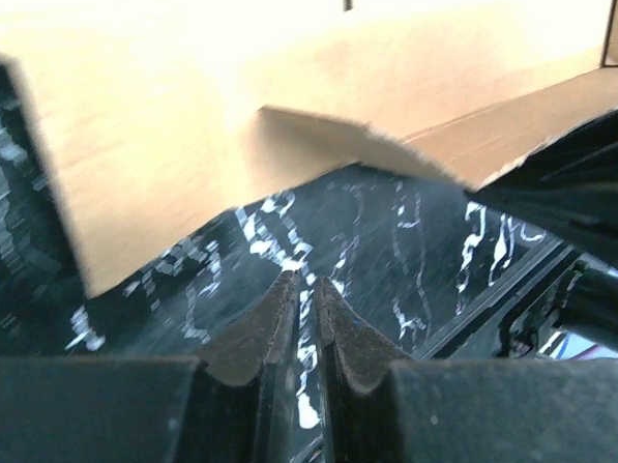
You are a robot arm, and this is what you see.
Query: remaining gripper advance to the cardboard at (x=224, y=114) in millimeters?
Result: ~45 mm.
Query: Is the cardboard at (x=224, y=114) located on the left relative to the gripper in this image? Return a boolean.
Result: True
